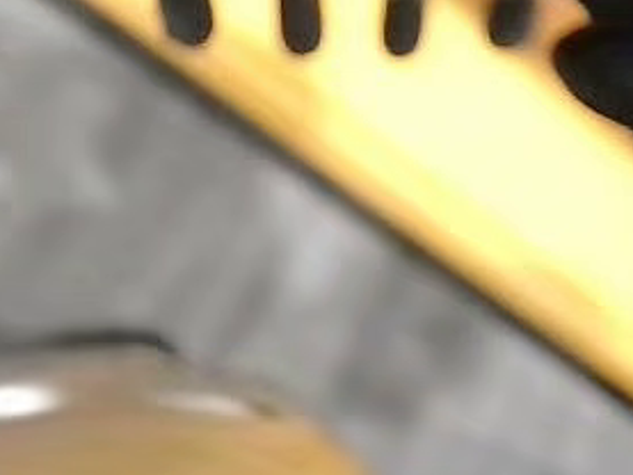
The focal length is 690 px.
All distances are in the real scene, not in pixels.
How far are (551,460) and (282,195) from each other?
36.9 centimetres

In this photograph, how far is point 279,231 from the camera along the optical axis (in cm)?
60.7

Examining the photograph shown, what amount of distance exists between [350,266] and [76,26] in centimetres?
31.1

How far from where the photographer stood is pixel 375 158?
18.56 inches

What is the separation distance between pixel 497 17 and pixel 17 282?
48.0 centimetres

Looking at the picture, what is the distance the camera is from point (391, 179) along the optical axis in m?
0.481

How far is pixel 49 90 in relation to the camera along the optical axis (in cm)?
55.1

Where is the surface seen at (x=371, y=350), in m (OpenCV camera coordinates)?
(0.050, 0.100, 0.628)

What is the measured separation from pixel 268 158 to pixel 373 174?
15.3cm

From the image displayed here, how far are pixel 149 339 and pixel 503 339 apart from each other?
1.104 ft

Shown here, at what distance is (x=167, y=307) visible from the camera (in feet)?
1.865

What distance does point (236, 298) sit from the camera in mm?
588

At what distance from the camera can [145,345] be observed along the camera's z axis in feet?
1.835

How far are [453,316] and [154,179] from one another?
304 millimetres

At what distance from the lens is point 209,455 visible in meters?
0.124

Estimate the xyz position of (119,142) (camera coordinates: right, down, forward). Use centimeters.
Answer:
(-16.1, -7.8, 56.6)

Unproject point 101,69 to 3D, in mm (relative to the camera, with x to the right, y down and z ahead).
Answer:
(-177, -139, 566)

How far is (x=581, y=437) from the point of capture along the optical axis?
70.4 cm
